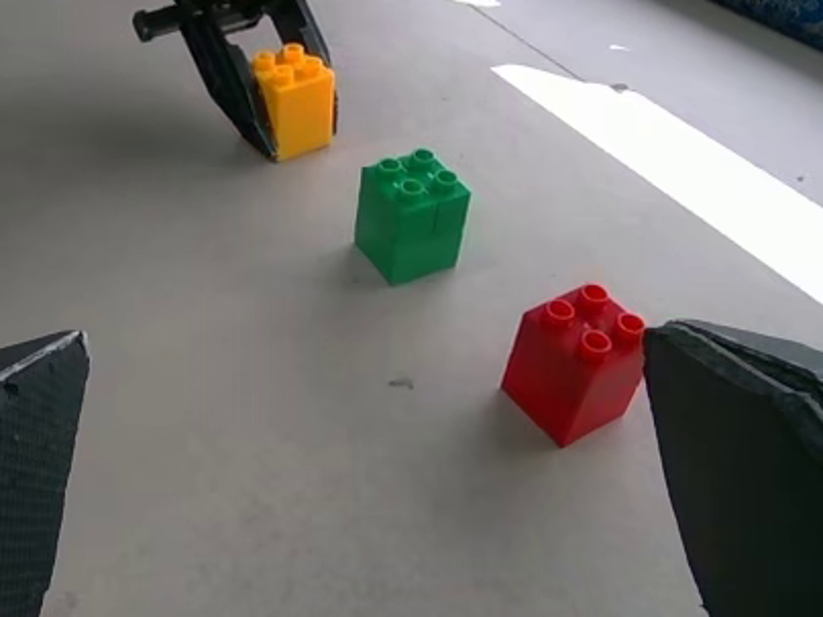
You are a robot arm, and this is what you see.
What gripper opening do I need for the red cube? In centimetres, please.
Edge to edge, the red cube spans 4.7cm.
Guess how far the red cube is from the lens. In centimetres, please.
As far as I can tell, the red cube is 24.5cm from the camera.
